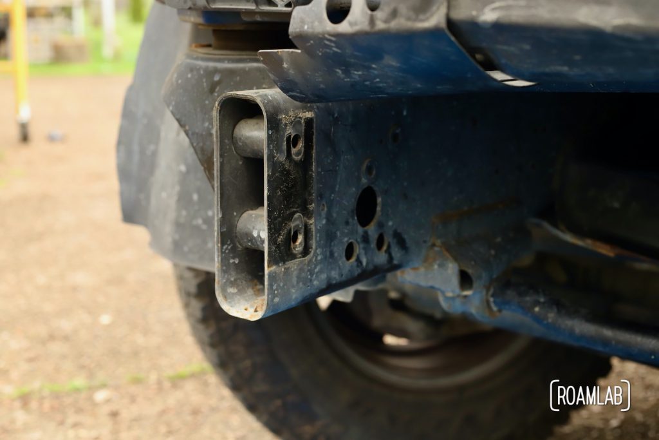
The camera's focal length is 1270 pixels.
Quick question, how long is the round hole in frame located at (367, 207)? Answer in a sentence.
The length of the round hole in frame located at (367, 207) is about 0.034 meters.
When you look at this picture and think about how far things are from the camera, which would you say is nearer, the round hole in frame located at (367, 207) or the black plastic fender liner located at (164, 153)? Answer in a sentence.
Out of the round hole in frame located at (367, 207) and the black plastic fender liner located at (164, 153), closest to the camera is the round hole in frame.
